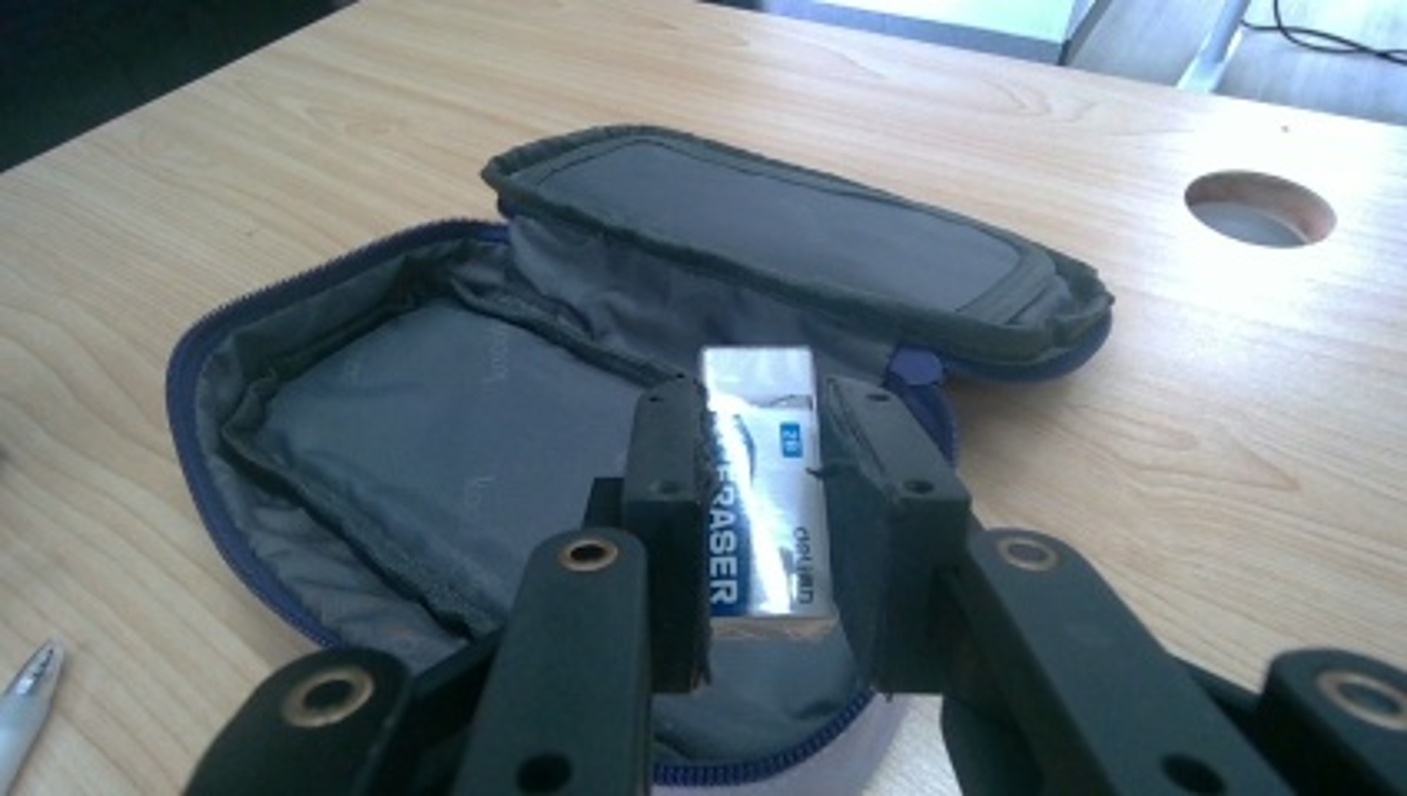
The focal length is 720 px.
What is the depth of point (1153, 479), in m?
0.205
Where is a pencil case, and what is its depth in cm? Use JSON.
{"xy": [403, 393], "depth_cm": 23.7}
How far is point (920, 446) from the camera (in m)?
0.084
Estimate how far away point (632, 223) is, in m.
0.235
